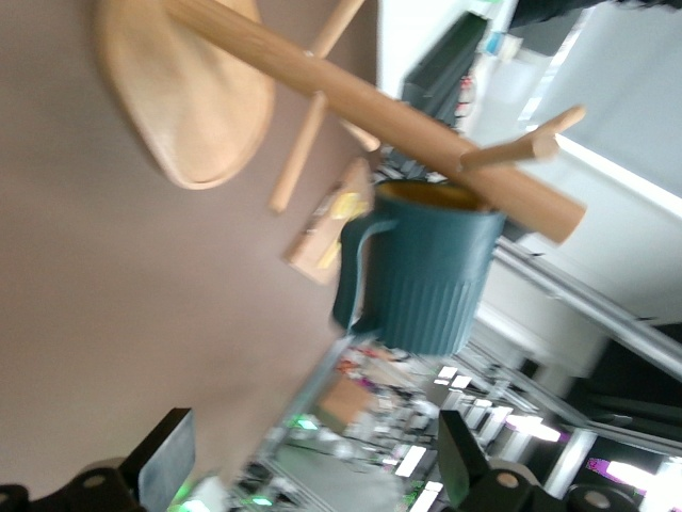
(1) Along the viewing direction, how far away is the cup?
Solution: 22.4 cm
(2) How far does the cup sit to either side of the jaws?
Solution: 5.8 cm right
